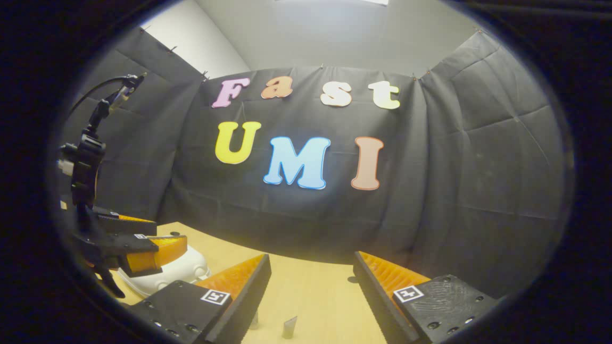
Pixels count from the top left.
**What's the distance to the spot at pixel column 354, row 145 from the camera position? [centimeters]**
Approx. 84.6 centimeters.

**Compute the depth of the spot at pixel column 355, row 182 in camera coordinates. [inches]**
Approx. 31.8 inches.

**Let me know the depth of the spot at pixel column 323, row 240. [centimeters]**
Approx. 77.9 centimeters.

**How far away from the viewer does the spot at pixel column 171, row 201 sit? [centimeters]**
Approx. 95.1 centimeters.

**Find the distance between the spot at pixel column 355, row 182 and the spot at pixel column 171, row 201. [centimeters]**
Approx. 125.9 centimeters.

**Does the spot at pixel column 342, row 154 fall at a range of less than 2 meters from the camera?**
Yes.

